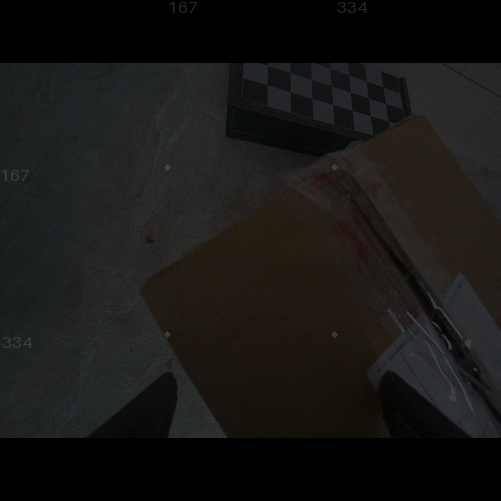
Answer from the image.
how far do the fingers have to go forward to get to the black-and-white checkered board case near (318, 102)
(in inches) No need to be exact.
10 inches
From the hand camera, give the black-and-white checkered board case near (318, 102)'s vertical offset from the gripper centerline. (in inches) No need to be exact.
up by 5 inches
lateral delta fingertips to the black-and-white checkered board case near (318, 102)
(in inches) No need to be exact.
right by 2 inches
